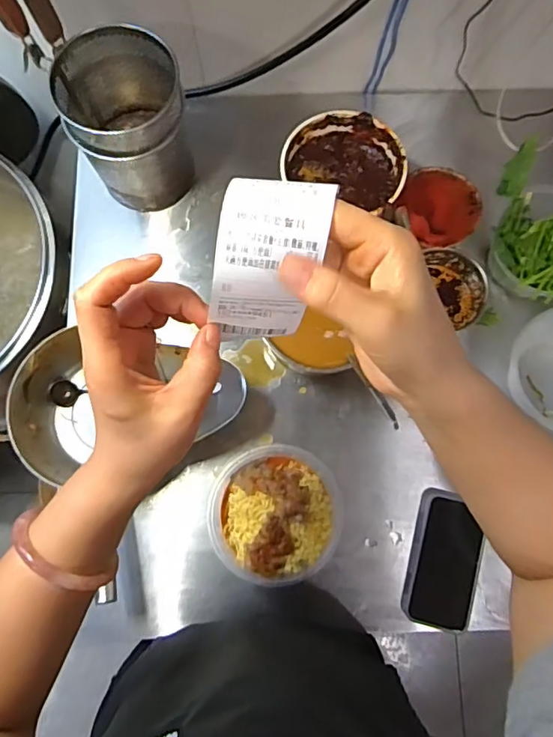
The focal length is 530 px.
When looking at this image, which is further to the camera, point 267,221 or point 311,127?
point 311,127

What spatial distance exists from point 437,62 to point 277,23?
0.863 feet

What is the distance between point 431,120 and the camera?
907 millimetres

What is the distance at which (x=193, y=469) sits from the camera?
0.758m

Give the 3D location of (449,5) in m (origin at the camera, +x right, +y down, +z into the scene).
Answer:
(0.234, -0.489, 0.708)

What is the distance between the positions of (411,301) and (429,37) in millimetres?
685

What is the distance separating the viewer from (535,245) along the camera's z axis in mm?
736

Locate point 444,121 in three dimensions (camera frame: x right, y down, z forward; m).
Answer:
(0.288, -0.422, 0.899)

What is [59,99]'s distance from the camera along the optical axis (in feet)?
2.171

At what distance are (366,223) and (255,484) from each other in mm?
436

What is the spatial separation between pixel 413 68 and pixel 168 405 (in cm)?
76.4

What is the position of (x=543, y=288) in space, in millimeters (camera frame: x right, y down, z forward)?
(363, -108, 713)

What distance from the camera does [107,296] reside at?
0.904 feet

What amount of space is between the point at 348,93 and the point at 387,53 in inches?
3.47

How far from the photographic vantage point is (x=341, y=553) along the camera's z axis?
0.714 metres

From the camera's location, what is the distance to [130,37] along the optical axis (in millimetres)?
670

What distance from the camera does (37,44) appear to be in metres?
0.631

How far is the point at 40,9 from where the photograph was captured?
61.2 cm

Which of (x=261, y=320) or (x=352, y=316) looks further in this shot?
(x=261, y=320)

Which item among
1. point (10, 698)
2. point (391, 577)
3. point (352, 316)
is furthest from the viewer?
point (391, 577)

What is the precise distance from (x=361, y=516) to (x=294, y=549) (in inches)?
5.30

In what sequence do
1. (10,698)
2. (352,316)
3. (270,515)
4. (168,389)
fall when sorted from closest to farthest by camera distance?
(352,316), (168,389), (10,698), (270,515)

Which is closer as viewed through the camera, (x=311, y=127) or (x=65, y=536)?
(x=65, y=536)
